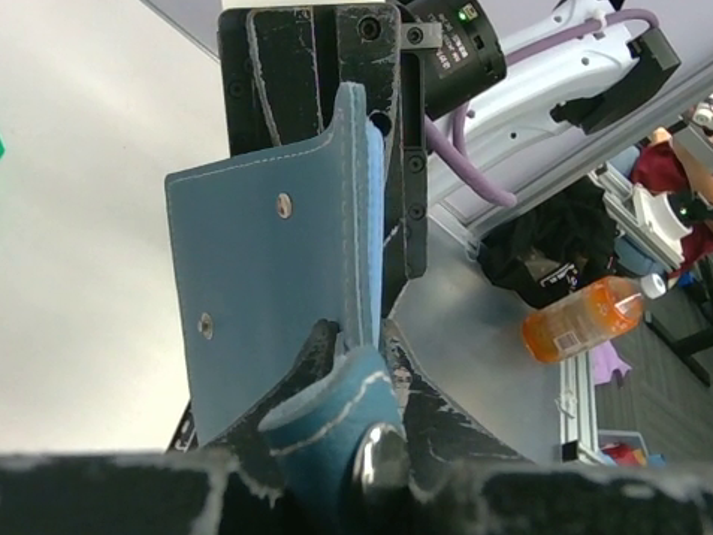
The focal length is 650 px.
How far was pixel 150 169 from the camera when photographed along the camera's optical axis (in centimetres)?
65.4

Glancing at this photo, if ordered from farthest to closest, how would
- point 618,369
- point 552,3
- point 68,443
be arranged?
point 618,369
point 552,3
point 68,443

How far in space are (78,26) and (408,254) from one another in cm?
59.2

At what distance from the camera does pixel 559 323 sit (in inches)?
35.89

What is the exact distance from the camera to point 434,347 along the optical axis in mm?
817

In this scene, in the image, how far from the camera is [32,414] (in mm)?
479

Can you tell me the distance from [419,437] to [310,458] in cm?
1.5

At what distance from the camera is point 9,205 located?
21.29 inches

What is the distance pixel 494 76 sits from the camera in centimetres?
30.6

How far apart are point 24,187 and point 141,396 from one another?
20.7 centimetres

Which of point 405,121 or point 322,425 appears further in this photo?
point 405,121

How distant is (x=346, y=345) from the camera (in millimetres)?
124

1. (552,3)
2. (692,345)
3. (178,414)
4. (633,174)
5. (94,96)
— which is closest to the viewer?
(178,414)

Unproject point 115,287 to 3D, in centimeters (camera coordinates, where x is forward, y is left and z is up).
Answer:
(57.0, 21.1, -1.7)

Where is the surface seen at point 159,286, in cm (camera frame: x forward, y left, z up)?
(59.9, 18.1, -1.7)

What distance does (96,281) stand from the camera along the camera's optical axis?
56.1 cm

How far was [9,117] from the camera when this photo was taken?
578 millimetres

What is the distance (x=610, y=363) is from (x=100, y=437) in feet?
9.320

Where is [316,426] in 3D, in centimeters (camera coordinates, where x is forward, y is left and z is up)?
(7.9, 0.5, -1.9)

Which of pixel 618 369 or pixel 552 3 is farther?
pixel 618 369

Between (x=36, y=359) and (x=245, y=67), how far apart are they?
37.7cm

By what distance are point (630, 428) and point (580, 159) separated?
237.3 centimetres
